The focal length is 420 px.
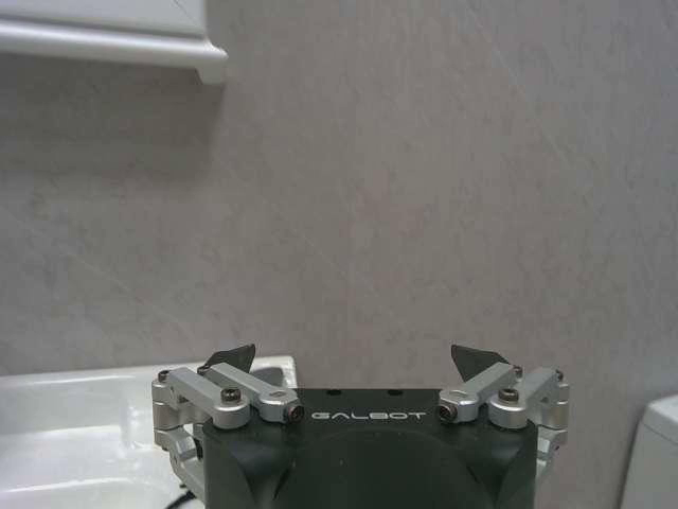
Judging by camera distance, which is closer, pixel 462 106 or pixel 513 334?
pixel 462 106

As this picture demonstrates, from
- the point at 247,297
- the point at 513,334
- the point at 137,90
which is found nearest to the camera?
the point at 137,90

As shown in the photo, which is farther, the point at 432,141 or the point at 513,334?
the point at 513,334

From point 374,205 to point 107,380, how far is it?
1.338 feet

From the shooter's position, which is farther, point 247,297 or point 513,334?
point 513,334

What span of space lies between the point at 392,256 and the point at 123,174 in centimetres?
35.6

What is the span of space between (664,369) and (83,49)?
0.992 meters

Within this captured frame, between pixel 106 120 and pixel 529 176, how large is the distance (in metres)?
0.558

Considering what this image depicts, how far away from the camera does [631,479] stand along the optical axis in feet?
2.506

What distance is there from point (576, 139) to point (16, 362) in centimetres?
80.8

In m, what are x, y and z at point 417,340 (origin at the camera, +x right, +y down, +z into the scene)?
(0.127, 0.126, 0.613)

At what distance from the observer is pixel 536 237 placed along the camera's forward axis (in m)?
0.615

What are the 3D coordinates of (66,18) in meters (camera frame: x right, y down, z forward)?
(-0.227, -0.203, 0.342)

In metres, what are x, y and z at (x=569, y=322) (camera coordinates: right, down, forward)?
(0.389, 0.108, 0.666)

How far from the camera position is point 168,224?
1.631 feet

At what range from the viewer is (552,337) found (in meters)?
0.665

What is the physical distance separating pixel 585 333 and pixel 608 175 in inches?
10.27

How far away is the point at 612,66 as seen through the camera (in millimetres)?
575

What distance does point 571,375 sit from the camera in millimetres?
714

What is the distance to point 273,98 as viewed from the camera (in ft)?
1.614

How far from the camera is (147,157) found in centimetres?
47.5

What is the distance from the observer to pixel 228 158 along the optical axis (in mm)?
496

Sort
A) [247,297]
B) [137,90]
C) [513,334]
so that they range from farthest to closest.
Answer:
[513,334]
[247,297]
[137,90]
